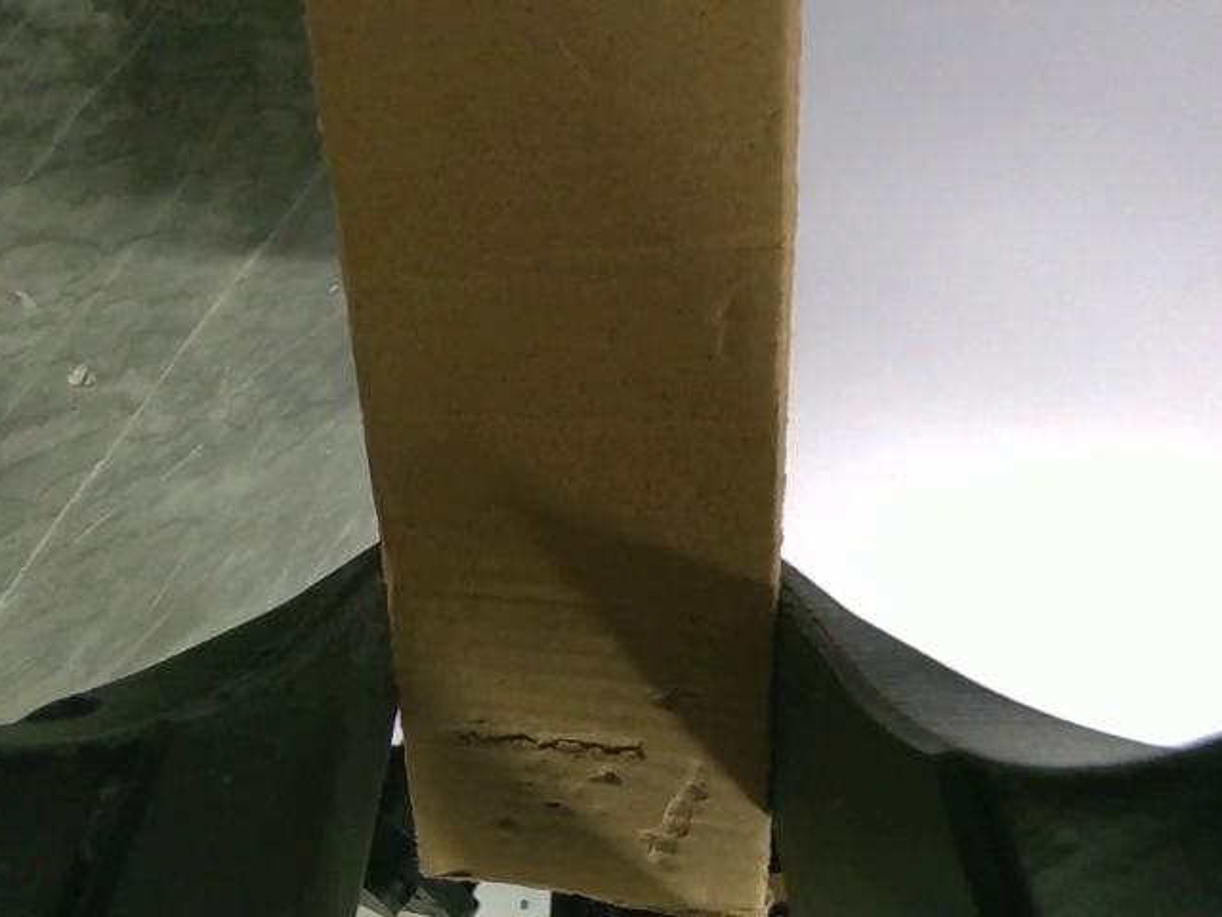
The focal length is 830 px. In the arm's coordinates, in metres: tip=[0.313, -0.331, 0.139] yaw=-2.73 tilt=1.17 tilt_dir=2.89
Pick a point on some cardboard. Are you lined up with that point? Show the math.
Cardboard: at (564, 134)
Going straight down, the gripper lands at: (16, 240)
Error right in the image ≈ 0.047 m
Error up in the image ≈ 0.055 m
Image right, in the arm's axes = (cos(yaw), sin(yaw)) = (cos(-2.73), sin(-2.73)) = (-0.916, -0.400)
Image up, in the arm's axes = (-sin(yaw), cos(yaw)) = (0.400, -0.916)
Move = error right × image right + error up × image up = 0.047 × (-0.916, -0.400) + 0.055 × (0.400, -0.916) = (-0.021, -0.069) m
Goal = tip + move = (0.313, -0.331) + (-0.021, -0.069) = (0.292, -0.400) m
Length of the move = √((-0.021)² + (-0.069)²) = 0.072 m
Lined up (within 0.02 m)? 0.072 ≥ 0.02, so no
